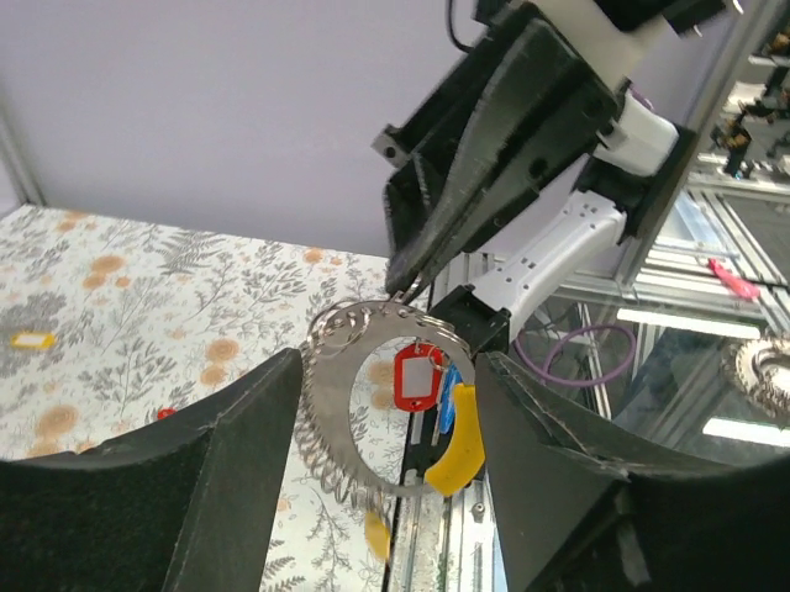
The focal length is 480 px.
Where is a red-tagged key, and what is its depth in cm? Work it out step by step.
Pixel: (417, 376)
Edges: (394, 377), (441, 377)
Span in the image = 441 - 394 = 47 px
Real span ≈ 2.0 cm
Depth = focal length * real span / span in the image = 480 * 2.0 / 47 = 20.4 cm
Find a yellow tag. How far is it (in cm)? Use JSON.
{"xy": [26, 339], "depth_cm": 58.1}
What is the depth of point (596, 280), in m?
0.774
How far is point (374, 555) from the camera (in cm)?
42.5
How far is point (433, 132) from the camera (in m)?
0.224
